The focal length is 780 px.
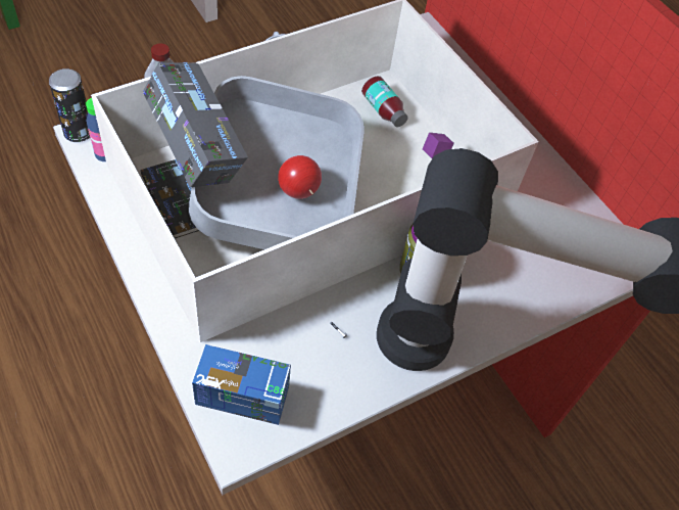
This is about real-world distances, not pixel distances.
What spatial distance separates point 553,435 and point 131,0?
6.563 feet

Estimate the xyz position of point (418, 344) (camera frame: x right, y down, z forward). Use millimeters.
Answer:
(118, 135, 1182)

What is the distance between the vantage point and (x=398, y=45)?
152.3cm

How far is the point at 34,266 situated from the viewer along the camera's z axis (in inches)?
81.46

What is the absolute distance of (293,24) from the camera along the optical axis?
273.5cm

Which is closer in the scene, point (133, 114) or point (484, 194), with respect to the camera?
point (484, 194)

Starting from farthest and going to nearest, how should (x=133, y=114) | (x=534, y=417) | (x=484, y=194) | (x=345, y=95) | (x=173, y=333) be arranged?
(x=534, y=417)
(x=345, y=95)
(x=133, y=114)
(x=173, y=333)
(x=484, y=194)

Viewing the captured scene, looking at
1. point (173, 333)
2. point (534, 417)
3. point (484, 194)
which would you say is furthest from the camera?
point (534, 417)

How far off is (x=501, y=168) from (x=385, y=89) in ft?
1.054

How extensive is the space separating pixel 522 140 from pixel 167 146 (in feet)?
2.042

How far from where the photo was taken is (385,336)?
1193 millimetres

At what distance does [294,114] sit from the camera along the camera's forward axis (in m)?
1.373

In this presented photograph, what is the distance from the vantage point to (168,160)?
1396 mm

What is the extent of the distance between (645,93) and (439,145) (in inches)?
13.01

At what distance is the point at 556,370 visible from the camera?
69.67 inches

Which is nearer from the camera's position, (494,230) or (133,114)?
(494,230)

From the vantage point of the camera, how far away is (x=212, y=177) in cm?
120.0

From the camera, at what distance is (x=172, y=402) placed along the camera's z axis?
1.885 meters

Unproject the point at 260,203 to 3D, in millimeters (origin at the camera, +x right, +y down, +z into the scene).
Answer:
(-129, -84, 1284)

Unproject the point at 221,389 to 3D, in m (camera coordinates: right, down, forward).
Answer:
(-0.163, 0.186, 1.075)

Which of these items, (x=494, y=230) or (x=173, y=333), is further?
(x=173, y=333)

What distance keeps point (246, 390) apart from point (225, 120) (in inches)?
16.72

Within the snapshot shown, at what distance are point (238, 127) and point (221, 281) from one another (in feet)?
1.154
